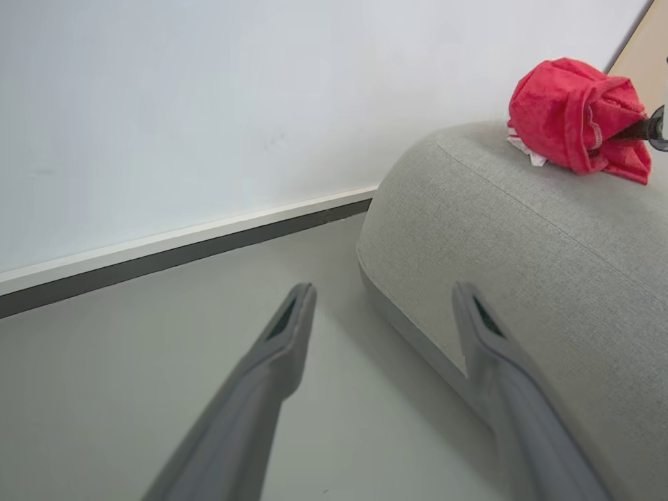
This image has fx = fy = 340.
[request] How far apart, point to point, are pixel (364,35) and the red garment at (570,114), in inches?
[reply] 14.2 in
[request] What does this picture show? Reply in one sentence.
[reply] A gripper's two grey fingers point toward a grey floor and a rounded grey upholstered piece of furniture with a bundle of red cloth on top, beside a white wall.
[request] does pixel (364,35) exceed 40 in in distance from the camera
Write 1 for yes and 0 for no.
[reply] 0
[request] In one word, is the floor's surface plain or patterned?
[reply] Plain
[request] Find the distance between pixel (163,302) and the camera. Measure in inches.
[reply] 21.8 in
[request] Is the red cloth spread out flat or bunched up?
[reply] The red cloth is bunched up.
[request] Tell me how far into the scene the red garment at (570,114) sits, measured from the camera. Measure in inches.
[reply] 12.7 in
